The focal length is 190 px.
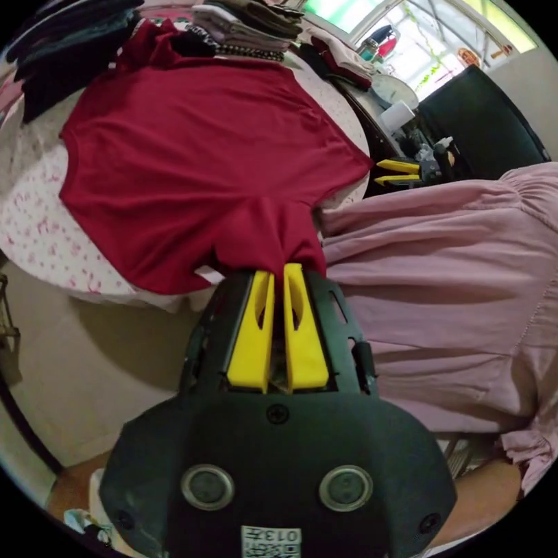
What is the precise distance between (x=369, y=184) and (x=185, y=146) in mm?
426

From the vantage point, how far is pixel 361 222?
274 millimetres

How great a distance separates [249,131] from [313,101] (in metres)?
0.28

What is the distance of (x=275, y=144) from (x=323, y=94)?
427 mm

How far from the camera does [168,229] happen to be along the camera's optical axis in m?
0.21

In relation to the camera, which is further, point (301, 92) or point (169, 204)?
point (301, 92)

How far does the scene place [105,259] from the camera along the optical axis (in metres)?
0.17

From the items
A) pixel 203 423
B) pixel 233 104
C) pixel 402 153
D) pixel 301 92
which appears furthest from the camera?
pixel 402 153

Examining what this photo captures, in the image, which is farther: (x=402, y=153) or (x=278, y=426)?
(x=402, y=153)

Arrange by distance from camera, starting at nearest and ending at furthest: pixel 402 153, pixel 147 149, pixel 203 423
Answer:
pixel 203 423, pixel 147 149, pixel 402 153

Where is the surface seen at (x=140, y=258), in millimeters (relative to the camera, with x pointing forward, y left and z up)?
(190, 161, 22)

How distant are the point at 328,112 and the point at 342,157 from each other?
0.715 ft

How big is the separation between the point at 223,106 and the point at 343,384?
0.44 meters

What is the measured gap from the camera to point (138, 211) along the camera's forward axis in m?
0.19

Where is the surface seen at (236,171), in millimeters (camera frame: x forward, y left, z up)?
(259, 65, 162)

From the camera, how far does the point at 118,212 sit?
0.18 m

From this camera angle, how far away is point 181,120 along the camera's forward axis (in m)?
0.23

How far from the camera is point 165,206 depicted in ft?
0.68

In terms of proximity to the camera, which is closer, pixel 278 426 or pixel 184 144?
pixel 278 426

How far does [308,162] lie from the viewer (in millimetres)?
326

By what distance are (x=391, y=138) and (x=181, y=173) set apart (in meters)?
0.78

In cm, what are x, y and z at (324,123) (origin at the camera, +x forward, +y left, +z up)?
(37.1, -11.4, 37.9)

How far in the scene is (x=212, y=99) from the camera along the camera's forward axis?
0.26 m
